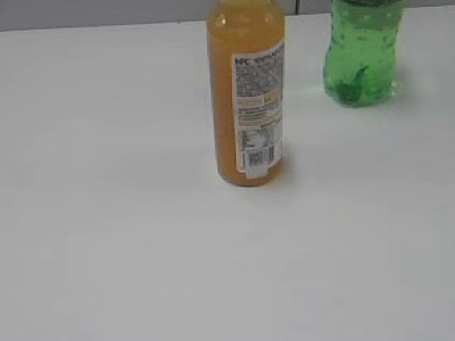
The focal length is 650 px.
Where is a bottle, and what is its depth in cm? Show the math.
Location: (246, 23)
Edge pixels: (210, 67), (283, 67)
Size in pixels = 283 - 210 = 73 px
Physical size ~ 4.9 cm
Distance from the camera = focal length * physical size / size in pixels = 650 * 4.9 / 73 = 43.6 cm
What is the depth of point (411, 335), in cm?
41.0
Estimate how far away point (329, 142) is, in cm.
54.5
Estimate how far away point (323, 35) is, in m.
0.659
